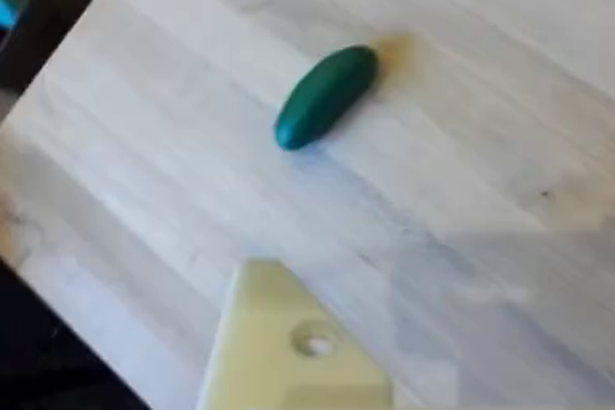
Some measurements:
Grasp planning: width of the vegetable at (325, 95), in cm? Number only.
3.9
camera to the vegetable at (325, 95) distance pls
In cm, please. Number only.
40.4
